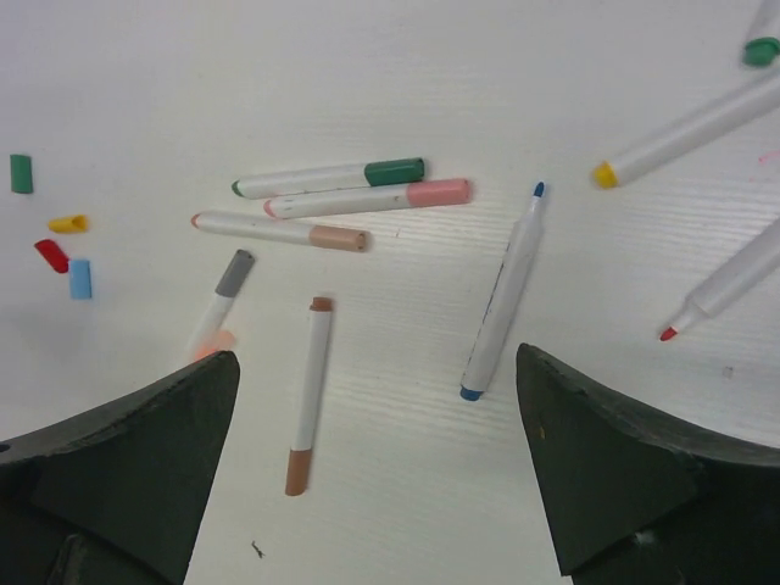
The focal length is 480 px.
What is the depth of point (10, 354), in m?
0.415
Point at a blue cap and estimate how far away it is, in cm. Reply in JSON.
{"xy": [469, 395], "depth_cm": 24.7}
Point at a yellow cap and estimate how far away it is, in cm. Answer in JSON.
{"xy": [74, 224], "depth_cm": 36.1}
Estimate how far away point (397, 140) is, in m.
0.259
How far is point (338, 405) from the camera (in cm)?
28.4
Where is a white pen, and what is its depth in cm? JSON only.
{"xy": [527, 232], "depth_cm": 23.3}
